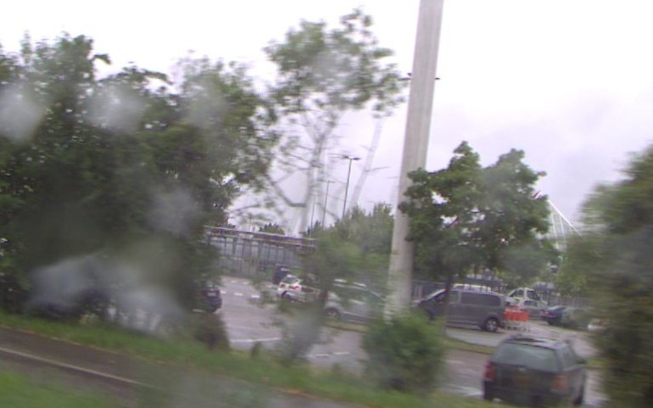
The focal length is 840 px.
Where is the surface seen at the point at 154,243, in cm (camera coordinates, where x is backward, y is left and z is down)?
(-1416, 297, 65)

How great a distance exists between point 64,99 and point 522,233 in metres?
19.9

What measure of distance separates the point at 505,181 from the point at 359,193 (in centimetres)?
1845

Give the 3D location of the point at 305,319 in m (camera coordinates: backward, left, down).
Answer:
(-12.45, 0.32, 1.66)

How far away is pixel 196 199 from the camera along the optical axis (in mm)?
16553

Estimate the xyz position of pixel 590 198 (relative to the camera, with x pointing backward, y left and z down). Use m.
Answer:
(-10.82, -3.26, -0.05)

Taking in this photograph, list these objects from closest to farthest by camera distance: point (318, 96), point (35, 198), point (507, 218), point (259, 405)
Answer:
point (259, 405), point (318, 96), point (35, 198), point (507, 218)

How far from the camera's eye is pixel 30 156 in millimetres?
14204

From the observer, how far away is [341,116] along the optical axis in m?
12.1

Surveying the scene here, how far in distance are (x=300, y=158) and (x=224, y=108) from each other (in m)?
1.85

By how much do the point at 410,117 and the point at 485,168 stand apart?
3.32 m

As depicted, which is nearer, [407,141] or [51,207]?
[51,207]

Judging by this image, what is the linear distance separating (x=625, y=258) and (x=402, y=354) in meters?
3.38

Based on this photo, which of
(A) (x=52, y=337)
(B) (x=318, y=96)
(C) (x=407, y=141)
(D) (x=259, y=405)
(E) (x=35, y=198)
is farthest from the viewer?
(C) (x=407, y=141)

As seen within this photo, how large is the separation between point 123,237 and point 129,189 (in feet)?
4.88

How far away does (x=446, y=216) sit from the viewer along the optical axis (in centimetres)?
3016

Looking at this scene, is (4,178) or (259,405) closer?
(259,405)

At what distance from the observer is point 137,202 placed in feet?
44.3

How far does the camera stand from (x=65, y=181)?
13.9 meters

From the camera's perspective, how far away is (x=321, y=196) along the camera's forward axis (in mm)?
12890

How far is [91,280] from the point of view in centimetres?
1544

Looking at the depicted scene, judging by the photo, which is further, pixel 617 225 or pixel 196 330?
pixel 196 330

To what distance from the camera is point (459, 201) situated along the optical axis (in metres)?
28.6
